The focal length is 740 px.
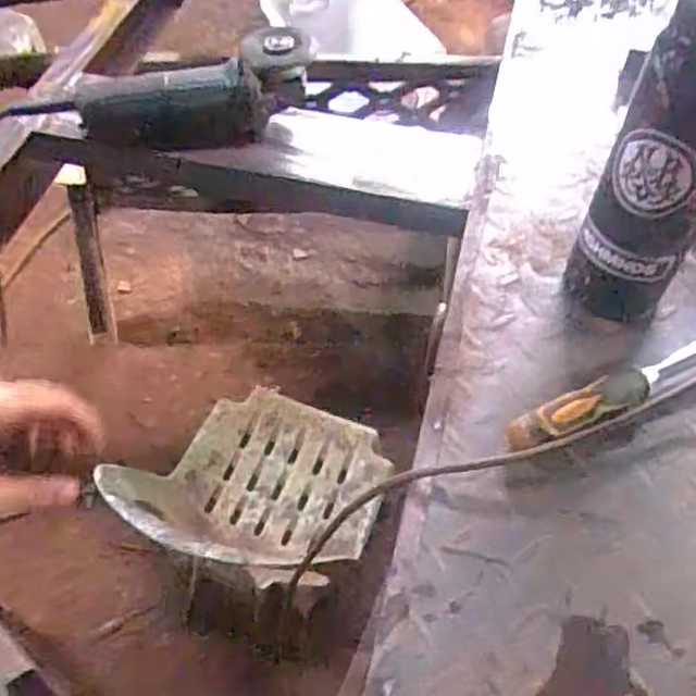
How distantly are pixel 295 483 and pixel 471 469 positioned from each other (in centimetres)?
102.7

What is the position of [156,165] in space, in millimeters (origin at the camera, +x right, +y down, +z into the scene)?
(-226, -215, 877)

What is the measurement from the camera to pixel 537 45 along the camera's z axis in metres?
0.834

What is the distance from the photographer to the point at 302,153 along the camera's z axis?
2.700ft

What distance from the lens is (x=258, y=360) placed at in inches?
73.92

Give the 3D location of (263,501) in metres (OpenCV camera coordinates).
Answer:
(-0.165, 0.302, 1.457)

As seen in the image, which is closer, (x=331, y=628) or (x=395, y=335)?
(x=331, y=628)

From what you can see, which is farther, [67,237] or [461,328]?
[67,237]

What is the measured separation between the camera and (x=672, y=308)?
1.968 feet

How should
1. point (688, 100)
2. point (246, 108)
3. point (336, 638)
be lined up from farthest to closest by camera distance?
point (336, 638) > point (246, 108) > point (688, 100)

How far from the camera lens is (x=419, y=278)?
2.059m

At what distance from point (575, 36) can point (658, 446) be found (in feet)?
1.798

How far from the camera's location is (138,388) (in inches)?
72.00

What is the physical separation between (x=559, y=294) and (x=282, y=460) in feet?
3.235

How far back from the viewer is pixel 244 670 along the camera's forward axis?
1.423 meters

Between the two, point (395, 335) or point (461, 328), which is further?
point (395, 335)

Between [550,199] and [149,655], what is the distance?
1.220 m

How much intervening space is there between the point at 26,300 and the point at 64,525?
71.8 cm

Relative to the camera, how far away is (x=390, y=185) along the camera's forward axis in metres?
0.790

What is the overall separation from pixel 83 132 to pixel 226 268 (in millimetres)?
1243

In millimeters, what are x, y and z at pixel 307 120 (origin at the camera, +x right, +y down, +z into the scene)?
(-48, -267, 872)

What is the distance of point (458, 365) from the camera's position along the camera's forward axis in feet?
1.790

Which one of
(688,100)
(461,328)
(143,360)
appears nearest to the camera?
(688,100)
